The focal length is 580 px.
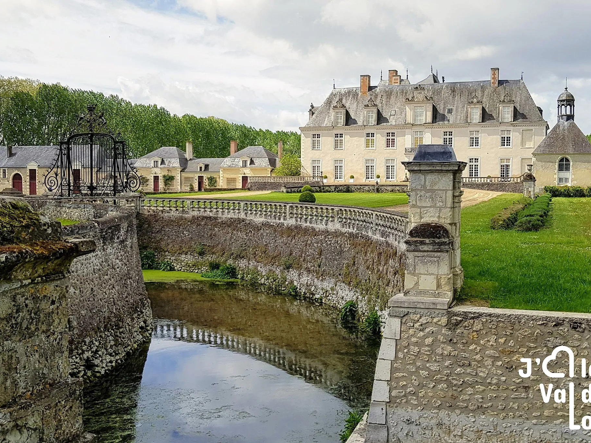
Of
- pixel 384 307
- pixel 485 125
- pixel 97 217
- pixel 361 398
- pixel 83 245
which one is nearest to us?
pixel 83 245

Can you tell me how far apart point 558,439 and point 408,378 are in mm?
2079

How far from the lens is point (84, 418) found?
1002 cm

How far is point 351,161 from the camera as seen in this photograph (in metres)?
47.7

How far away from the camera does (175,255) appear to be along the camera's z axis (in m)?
25.5

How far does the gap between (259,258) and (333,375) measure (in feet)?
35.7

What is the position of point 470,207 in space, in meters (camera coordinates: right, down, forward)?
(7.18, -0.59, 23.64)

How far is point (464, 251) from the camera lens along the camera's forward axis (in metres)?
12.5

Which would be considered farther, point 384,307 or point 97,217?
point 97,217

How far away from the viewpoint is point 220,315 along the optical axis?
713 inches

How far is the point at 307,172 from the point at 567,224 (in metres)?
32.5

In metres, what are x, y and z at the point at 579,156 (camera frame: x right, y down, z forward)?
(17.53, -4.01, 35.42)

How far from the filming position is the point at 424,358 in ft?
27.2

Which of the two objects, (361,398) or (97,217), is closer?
(361,398)

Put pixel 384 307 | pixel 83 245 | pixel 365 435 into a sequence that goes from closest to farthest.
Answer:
1. pixel 83 245
2. pixel 365 435
3. pixel 384 307

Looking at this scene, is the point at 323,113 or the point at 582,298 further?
the point at 323,113

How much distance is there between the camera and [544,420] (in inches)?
302

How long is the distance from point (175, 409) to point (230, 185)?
43158 mm

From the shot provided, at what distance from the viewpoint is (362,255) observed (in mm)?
17894

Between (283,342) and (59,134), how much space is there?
42554 millimetres

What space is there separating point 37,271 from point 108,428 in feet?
28.3

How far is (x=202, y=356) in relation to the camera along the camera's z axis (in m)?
14.3

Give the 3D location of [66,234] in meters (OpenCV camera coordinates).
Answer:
(-4.12, 0.23, 10.53)
